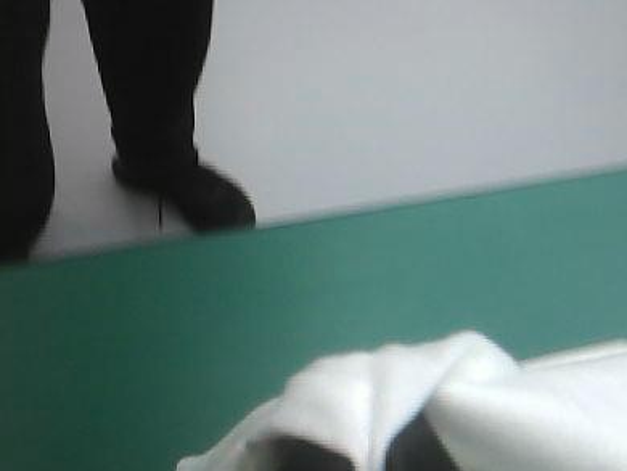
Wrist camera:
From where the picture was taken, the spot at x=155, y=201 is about 111cm away.
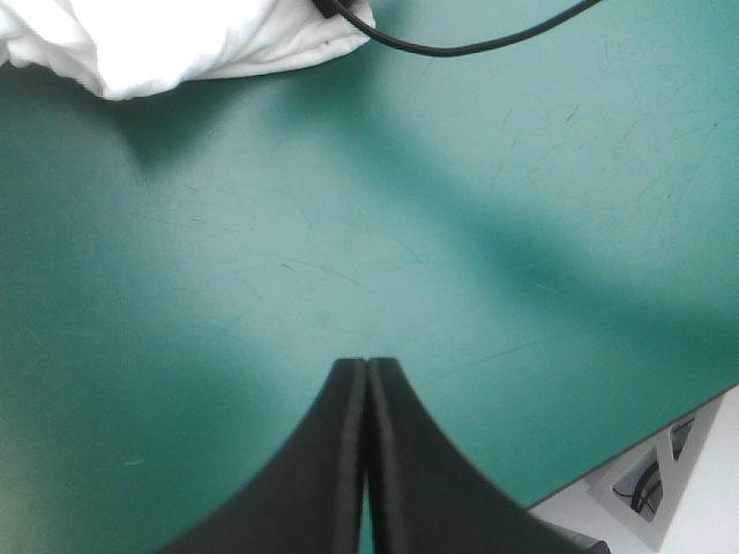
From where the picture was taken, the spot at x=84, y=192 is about 34cm away.
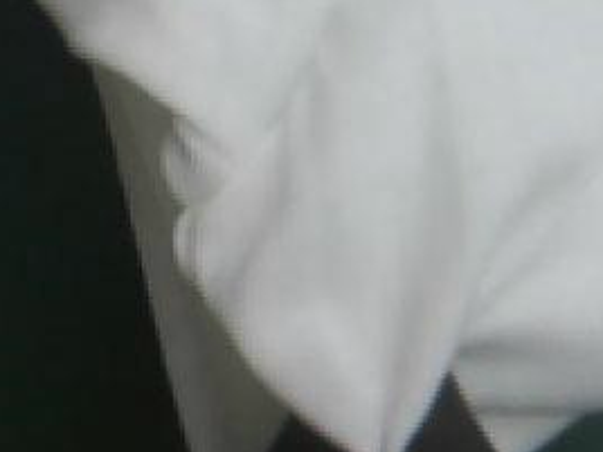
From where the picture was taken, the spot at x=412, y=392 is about 11cm away.
